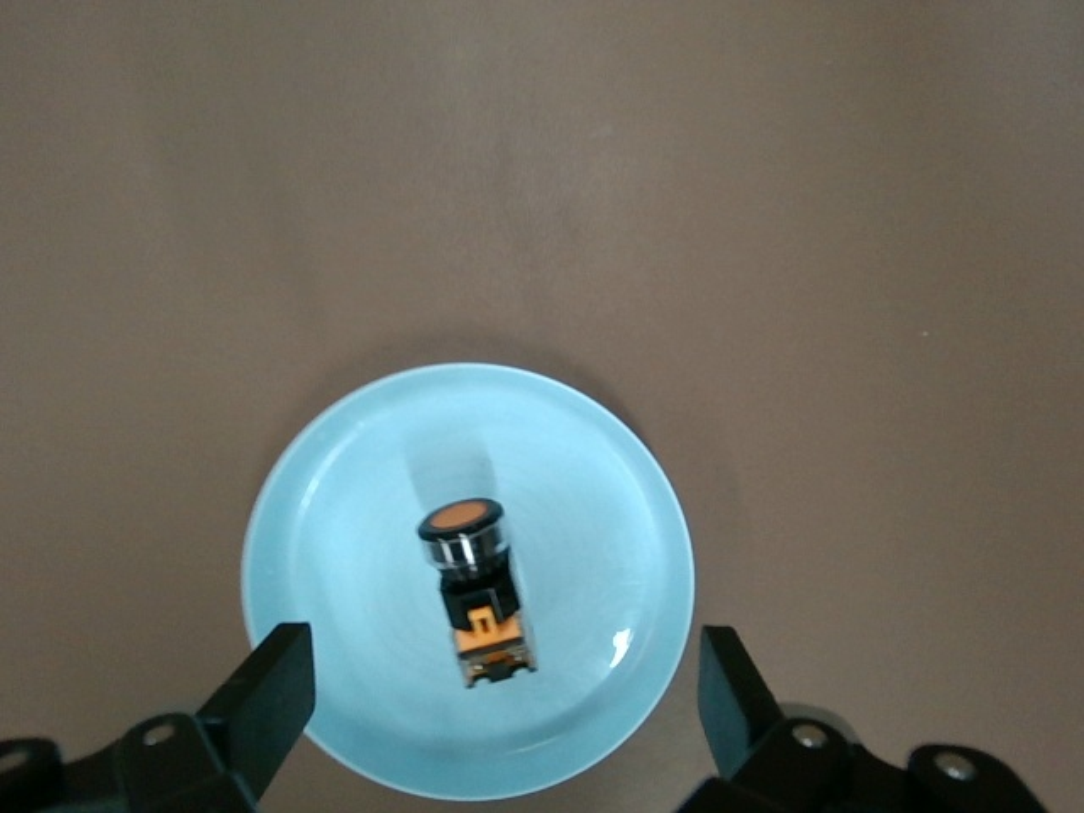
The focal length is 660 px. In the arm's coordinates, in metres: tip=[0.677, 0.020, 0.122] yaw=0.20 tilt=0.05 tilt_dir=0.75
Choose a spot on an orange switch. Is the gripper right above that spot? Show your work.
Orange switch: at (471, 585)
Where the gripper would land: (510, 557)
Gap right in the picture ≈ -0.015 m
Gap up in the picture ≈ -0.009 m
Picture right, in the arm's axes = (cos(yaw), sin(yaw)) = (cos(0.20), sin(0.20)) = (0.980, 0.199)
Picture up, in the arm's axes = (-sin(yaw), cos(yaw)) = (-0.199, 0.980)
Move = gap right · picture right + gap up · picture up = -0.015 · (0.980, 0.199) + (-0.009) · (-0.199, 0.980) = (-0.013, -0.012) m
Goal = tip + move = (0.677, 0.020) + (-0.013, -0.012) = (0.664, 0.008) m
Length of the move = √((-0.013)² + (-0.012)²) = 0.018 m
Lined up (within 0.02 m)? 0.018 < 0.02, so yes
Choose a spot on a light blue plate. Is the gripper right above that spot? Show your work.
Light blue plate: at (339, 542)
Where the gripper would land: (510, 557)
Gap right in the picture ≈ -0.073 m
Gap up in the picture ≈ 0.002 m
Picture right, in the arm's axes = (cos(yaw), sin(yaw)) = (cos(0.20), sin(0.20)) = (0.980, 0.199)
Picture up, in the arm's axes = (-sin(yaw), cos(yaw)) = (-0.199, 0.980)
Move = gap right · picture right + gap up · picture up = -0.073 · (0.980, 0.199) + 0.002 · (-0.199, 0.980) = (-0.072, -0.013) m
Goal = tip + move = (0.677, 0.020) + (-0.072, -0.013) = (0.605, 0.007) m
Length of the move = √((-0.072)² + (-0.013)²) = 0.073 m
Lined up (within 0.02 m)? 0.073 ≥ 0.02, so no
